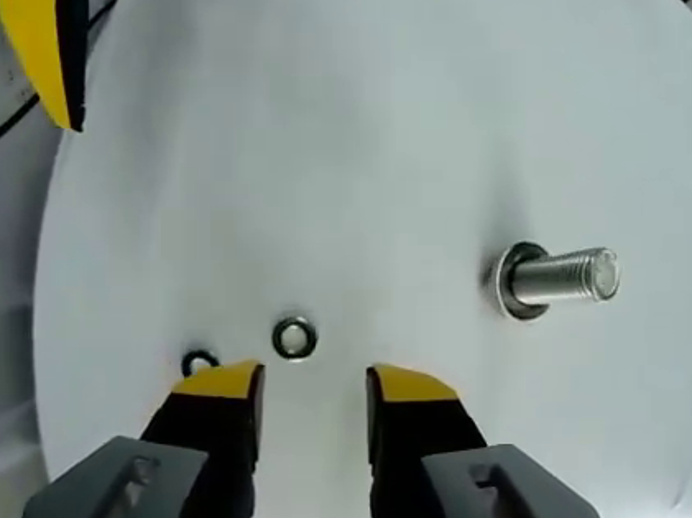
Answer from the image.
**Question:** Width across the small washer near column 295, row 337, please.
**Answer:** 19 mm

